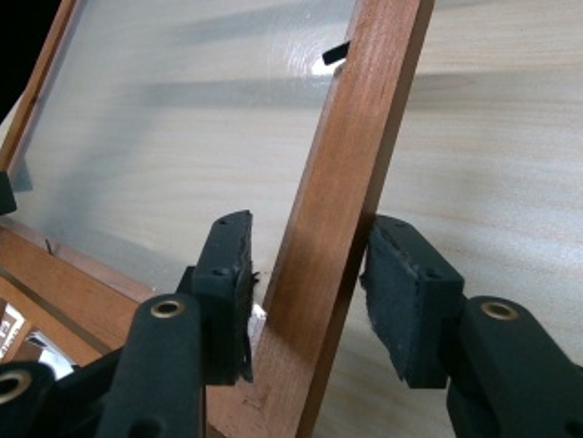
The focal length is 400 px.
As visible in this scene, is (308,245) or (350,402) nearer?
(308,245)

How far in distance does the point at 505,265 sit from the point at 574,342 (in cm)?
2.8

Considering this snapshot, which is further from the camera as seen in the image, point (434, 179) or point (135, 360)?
point (434, 179)

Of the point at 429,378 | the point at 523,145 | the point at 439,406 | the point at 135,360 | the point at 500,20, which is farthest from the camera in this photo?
the point at 500,20

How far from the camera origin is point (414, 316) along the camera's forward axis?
7.3cm

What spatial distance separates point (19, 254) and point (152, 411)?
19.0 cm

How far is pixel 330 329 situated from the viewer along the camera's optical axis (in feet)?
0.280

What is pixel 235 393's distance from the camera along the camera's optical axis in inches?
3.48

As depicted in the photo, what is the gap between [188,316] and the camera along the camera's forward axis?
66 mm

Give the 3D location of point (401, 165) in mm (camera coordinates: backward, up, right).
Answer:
(-169, 23, 46)

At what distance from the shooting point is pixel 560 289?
0.123 m

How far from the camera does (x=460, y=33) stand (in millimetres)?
185

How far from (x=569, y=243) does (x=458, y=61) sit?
9.4 cm

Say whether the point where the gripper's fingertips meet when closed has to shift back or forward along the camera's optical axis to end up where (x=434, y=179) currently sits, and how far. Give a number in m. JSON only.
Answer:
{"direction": "forward", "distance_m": 0.046}

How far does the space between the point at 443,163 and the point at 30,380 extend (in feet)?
0.494

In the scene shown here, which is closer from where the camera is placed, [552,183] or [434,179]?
[552,183]

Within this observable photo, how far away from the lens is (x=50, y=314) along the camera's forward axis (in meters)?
0.154

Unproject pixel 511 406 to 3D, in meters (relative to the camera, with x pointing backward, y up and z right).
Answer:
(-0.051, -0.024, 0.028)

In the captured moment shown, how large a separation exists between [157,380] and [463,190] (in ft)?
0.437

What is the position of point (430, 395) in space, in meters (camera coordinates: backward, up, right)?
(-0.126, -0.055, 0.044)

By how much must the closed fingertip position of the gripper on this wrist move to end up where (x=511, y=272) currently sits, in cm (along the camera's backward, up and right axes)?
(-1.9, -1.1, 6.7)

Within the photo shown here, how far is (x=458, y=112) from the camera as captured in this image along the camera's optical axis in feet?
0.548

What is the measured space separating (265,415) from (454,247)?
9.2 centimetres

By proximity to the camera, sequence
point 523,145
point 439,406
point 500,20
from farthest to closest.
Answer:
point 500,20 > point 523,145 > point 439,406

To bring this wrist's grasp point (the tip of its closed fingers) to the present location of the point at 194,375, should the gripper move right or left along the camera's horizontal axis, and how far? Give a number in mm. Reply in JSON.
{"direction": "left", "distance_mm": 17}

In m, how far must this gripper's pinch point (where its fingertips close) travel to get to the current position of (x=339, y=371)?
0.058

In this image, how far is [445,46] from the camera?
0.609 ft
